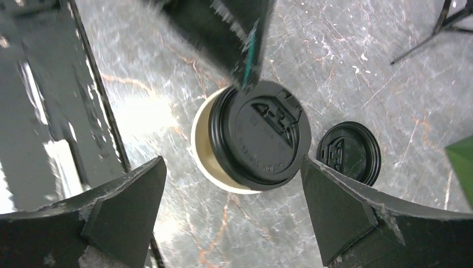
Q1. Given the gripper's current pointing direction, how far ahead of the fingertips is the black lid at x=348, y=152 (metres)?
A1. about 0.103 m

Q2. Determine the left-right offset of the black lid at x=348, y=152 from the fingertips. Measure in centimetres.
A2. right: 15.3 cm

